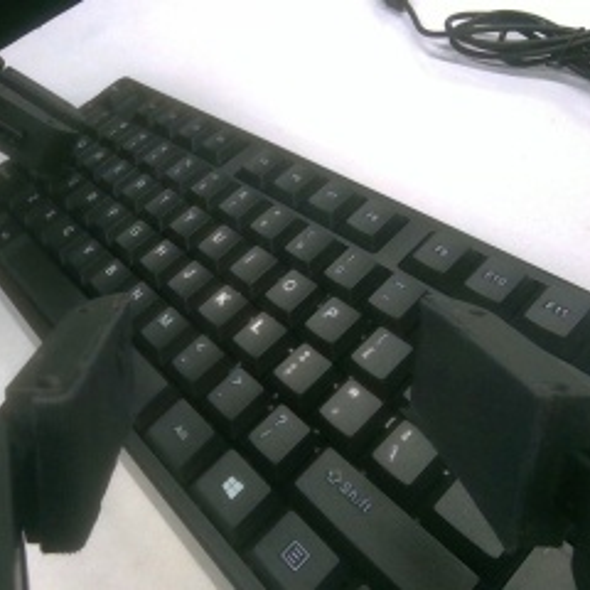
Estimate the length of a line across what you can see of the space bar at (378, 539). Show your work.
True span: about 1.4 cm
Opposite edges: (365, 556), (404, 511)
Span in pixels = sqrt((404 - 365)^2 + (556 - 511)^2) = 60 px
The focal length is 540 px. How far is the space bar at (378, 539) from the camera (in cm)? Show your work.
Distance from the camera = focal length * true span / span in pixels = 540 * 1.4 / 60 = 12.6 cm
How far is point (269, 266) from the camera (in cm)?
18.8
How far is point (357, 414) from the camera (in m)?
0.15
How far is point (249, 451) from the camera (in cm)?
15.3
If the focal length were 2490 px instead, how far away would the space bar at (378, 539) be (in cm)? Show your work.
Distance from the camera = focal length * true span / span in pixels = 2490 * 1.4 / 60 = 58.1 cm
